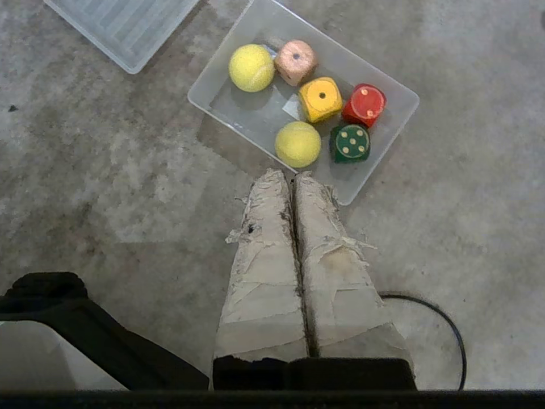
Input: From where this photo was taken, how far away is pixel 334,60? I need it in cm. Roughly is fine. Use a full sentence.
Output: From the viewpoint of this photo, pixel 334,60 is 50 centimeters away.
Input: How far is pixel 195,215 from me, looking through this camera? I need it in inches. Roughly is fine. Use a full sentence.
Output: The depth of pixel 195,215 is 22 inches.
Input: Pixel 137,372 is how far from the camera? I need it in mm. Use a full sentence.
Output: Relative to the camera, pixel 137,372 sits at a depth of 349 millimeters.
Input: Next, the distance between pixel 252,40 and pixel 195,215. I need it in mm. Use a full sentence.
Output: The direct distance between pixel 252,40 and pixel 195,215 works out to 277 millimeters.
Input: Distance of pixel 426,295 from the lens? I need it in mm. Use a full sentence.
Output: The z-distance from the camera to pixel 426,295 is 555 millimeters.
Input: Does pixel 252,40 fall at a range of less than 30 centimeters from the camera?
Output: nope
